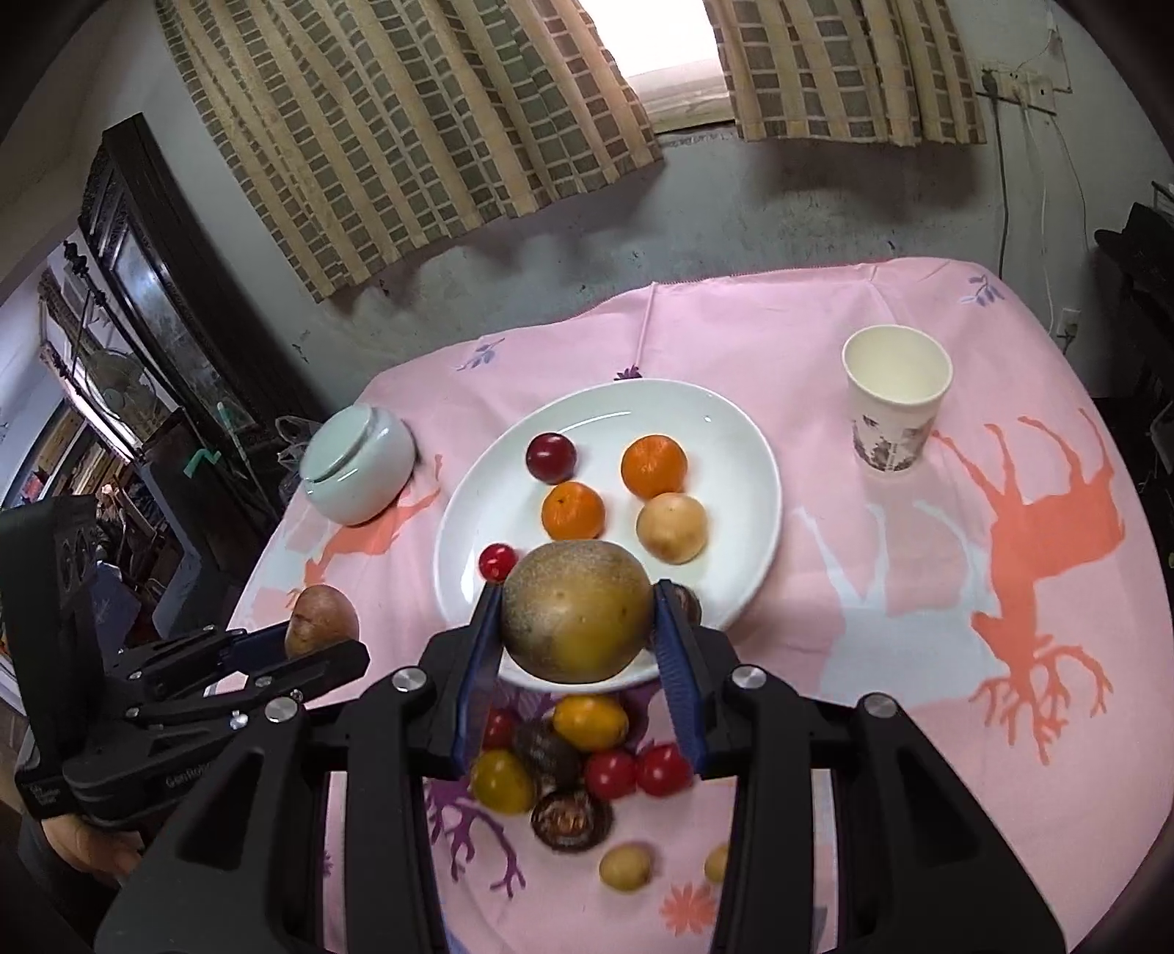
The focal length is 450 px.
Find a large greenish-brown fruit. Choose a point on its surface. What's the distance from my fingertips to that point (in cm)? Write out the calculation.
Where the fingertips would meet: pixel (586, 604), depth ≈ 12.9 cm
Large greenish-brown fruit: pixel (577, 610), depth ≈ 10.1 cm
Ahead = object depth - fingertip depth = 10.1 - 12.9 = -2.8 cm
Right of the fingertips ≈ -0.2 cm
Down from the fingertips ≈ -0.6 cm
Distance = sqrt(ahead^2 + right^2 + down^2) = sqrt((-2.8)^2 + (-0.2)^2 + (-0.6)^2) = 2.9 cm
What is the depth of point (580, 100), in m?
0.55
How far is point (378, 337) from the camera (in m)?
1.17
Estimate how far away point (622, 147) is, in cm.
63.4
